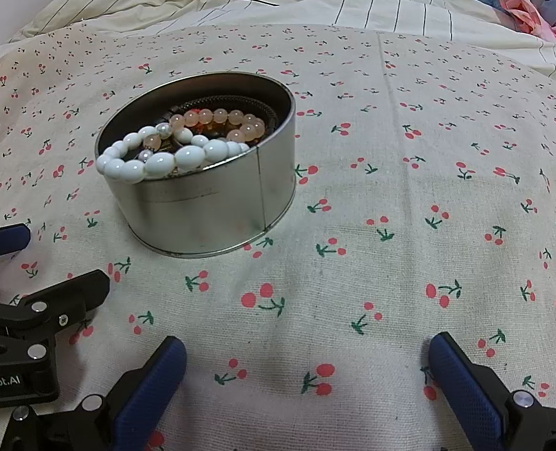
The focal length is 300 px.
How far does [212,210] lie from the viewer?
115 mm

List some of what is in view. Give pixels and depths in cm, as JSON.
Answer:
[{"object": "cloth", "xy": [403, 223], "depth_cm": 12.6}]

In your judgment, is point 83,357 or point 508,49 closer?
point 83,357

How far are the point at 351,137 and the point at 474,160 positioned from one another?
0.259 ft

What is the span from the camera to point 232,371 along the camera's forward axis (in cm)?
9.4

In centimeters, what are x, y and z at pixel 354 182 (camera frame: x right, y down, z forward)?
(3.8, -2.2, 14.7)

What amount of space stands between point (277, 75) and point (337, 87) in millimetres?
62

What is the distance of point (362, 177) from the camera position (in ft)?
0.489

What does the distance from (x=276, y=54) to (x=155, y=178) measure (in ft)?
0.896

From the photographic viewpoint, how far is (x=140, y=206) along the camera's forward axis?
113mm

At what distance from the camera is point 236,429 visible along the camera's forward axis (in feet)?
0.256

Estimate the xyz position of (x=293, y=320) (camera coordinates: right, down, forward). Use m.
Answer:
(0.005, 0.034, 0.104)

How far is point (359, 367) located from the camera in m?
0.088

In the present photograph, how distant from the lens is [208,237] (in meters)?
0.124

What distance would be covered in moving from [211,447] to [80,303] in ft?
0.259

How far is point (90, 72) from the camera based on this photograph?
12.13 inches

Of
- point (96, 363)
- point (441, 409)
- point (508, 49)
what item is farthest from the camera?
point (508, 49)

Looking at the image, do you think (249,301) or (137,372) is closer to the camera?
(137,372)
